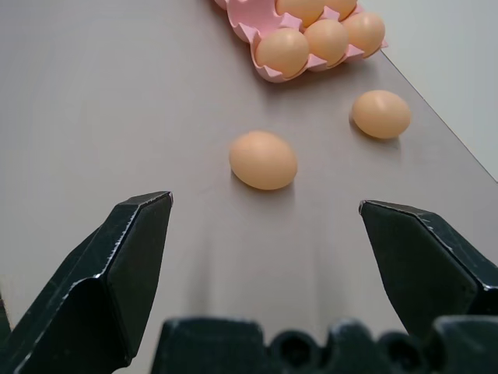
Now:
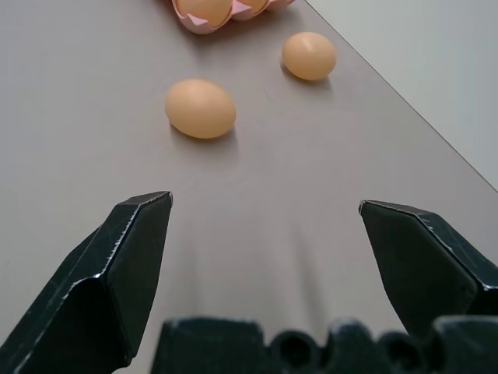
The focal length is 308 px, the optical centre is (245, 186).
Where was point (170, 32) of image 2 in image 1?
[245, 78]
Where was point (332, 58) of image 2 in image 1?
[406, 118]
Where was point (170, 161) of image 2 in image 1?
[225, 206]
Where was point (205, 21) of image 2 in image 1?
[280, 73]
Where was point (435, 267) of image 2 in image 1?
on the gripper
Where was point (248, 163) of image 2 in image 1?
[303, 218]
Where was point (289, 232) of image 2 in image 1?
[336, 299]
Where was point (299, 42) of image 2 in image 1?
[372, 100]
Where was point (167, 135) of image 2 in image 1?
[226, 182]
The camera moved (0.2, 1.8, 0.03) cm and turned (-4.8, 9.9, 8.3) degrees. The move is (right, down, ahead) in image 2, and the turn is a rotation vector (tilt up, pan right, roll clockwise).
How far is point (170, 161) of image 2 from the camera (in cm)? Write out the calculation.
Same point in image 1: (225, 206)
Lens distortion: small
Corrected for the turn = (225, 206) rotated by (4.8, -9.9, -8.3) degrees = (172, 187)
Disparity in y = 187 − 161 = 26 px
Pixels from centre = 187 − 186 = 1 px
Depth = (focal length × move down − pixels from centre × move ahead) / disparity = (308 × 1.8 − 1 × 0.03) / 26 = (554.4 − 0.03) / 26 = 554.37 / 26 = 21.3 cm
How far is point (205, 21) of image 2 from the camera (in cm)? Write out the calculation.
Same point in image 1: (280, 73)
Lens distortion: small
Corrected for the turn = (280, 73) rotated by (4.8, -9.9, -8.3) degrees = (208, 43)
Disparity in y = 43 − 21 = 22 px
Pixels from centre = 43 − 186 = -143 px
Depth = (focal length × move down − pixels from centre × move ahead) / disparity = (308 × 1.8 − (-143) × 0.03) / 22 = (554.4 − (-4.29)) / 22 = 558.69 / 22 = 25.4 cm
